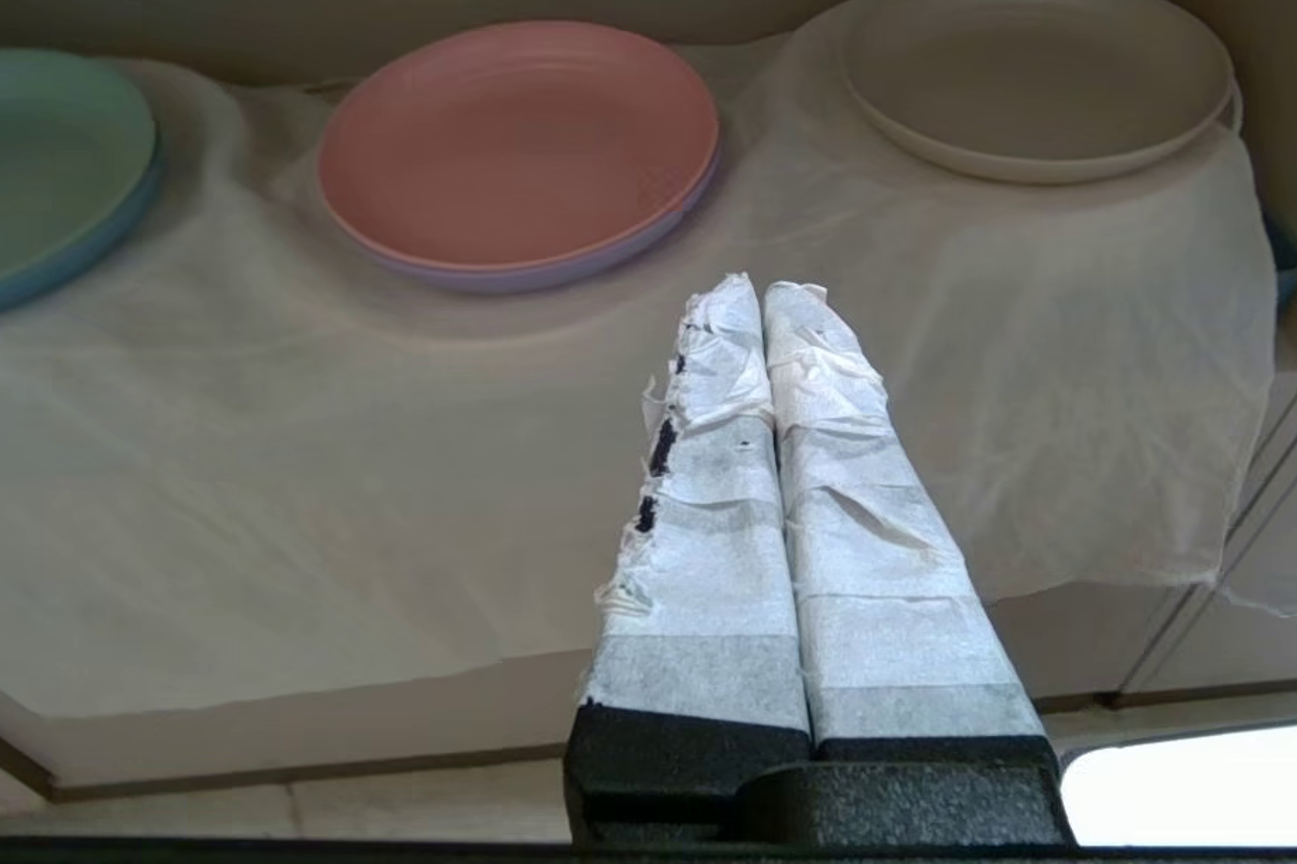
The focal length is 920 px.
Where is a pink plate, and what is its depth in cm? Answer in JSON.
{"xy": [516, 141], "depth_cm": 48.1}
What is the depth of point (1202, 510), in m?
0.484
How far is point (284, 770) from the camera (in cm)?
71.4
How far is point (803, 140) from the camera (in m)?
0.471
